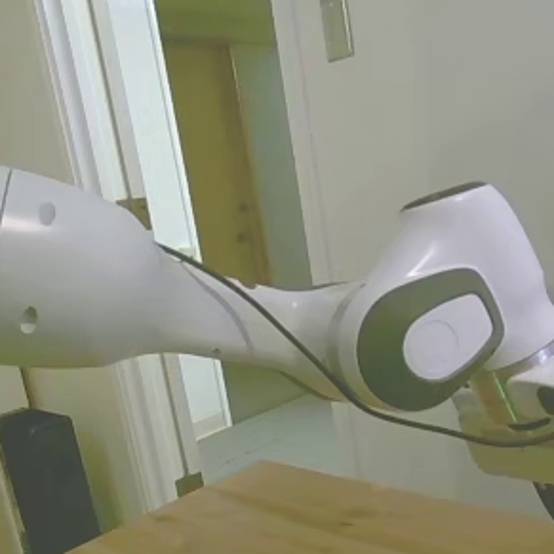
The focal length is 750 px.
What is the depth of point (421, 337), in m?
0.483
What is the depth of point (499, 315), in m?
0.513
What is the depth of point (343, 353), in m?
0.502
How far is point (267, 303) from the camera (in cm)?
56.6
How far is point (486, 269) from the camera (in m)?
0.517
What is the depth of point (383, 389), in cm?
48.9
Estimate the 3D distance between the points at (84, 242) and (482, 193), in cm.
26.8
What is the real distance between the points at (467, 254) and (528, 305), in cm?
6.1
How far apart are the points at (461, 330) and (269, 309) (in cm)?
15.7
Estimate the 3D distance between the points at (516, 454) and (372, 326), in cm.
21.3
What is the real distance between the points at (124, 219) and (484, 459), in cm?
38.3
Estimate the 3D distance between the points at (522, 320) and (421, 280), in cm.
8.9
